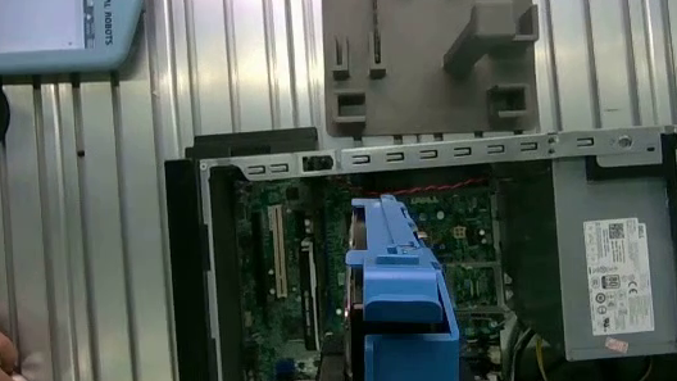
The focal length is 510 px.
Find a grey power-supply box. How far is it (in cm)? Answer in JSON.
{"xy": [590, 230], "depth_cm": 34.5}
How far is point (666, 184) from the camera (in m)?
0.344
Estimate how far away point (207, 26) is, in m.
0.513
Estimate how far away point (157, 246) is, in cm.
50.7
